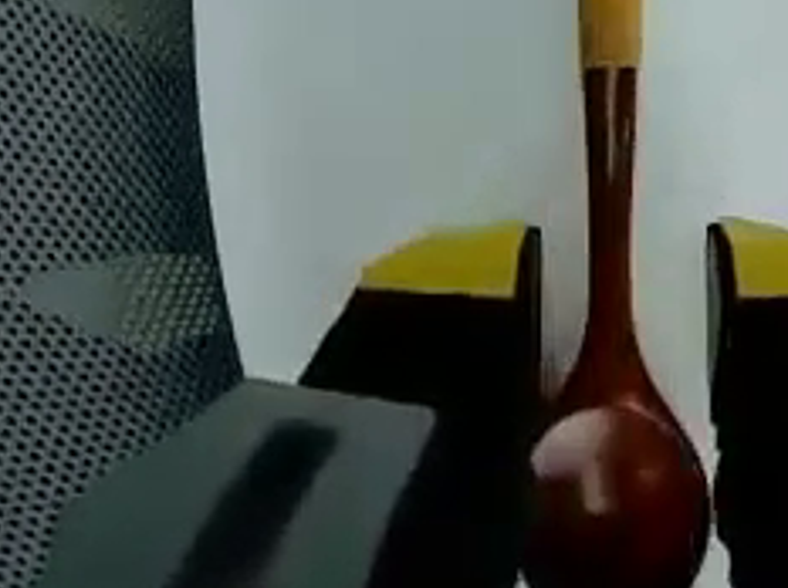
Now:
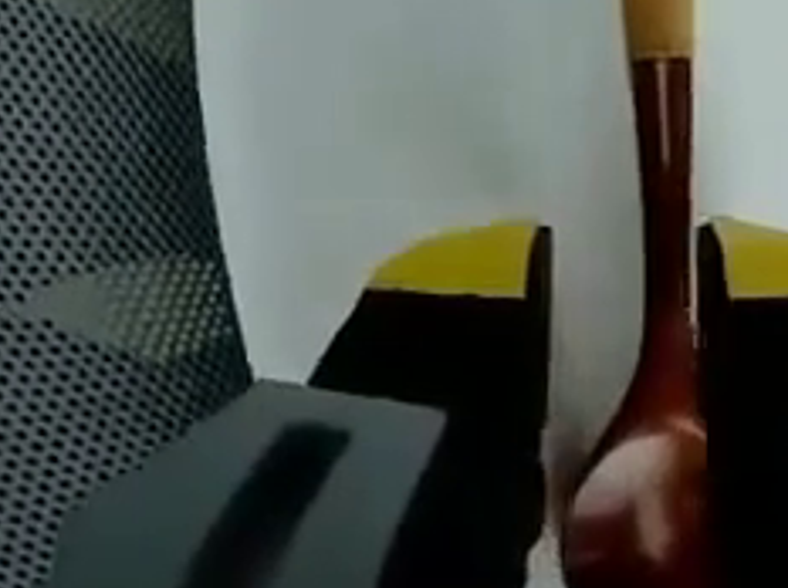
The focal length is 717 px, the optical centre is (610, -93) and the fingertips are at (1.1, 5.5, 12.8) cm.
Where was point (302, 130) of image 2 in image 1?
[289, 131]
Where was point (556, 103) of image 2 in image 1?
[519, 108]
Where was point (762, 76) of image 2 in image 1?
[711, 84]
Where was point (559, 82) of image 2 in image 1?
[522, 89]
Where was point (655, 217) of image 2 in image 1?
[599, 209]
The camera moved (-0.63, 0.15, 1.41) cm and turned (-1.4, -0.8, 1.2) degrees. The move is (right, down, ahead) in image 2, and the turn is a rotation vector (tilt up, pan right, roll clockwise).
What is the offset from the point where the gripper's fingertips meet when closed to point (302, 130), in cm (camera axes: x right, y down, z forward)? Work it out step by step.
Same point in image 1: (289, 131)
Lens distortion: too large to triangulate
Depth: about 13.4 cm
Right of the camera: about -6.4 cm
Down from the camera: about 4.6 cm
Offset = (right, down, depth) - fingertips = (-6.4, 4.6, 13.4) - (1.1, 5.5, 12.8) = (-7.5, -0.9, 0.6) cm
Between the fingers? no
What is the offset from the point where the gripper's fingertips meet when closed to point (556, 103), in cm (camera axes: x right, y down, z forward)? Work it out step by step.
Same point in image 1: (519, 108)
Lens distortion: too large to triangulate
Depth: about 13.5 cm
Right of the camera = (x - centre x) * depth / focal length = (556 - 610) * 13.5 / 717 = -1.0 cm
Down from the camera = (y - centre y) * depth / focal length = (103 - (-93)) * 13.5 / 717 = 3.7 cm
Offset = (right, down, depth) - fingertips = (-1.0, 3.7, 13.5) - (1.1, 5.5, 12.8) = (-2.1, -1.8, 0.7) cm
Between the fingers? maybe
